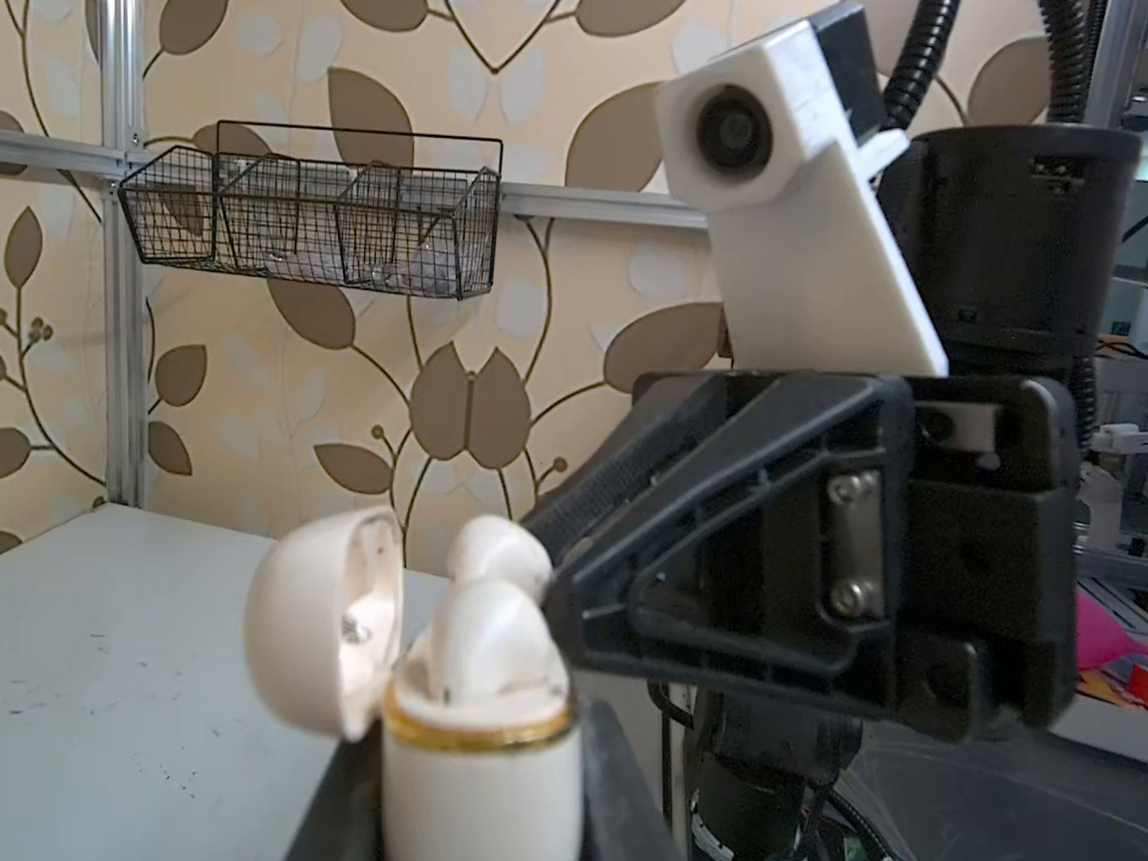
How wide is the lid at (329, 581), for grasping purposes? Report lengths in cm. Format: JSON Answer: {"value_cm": 2.0}
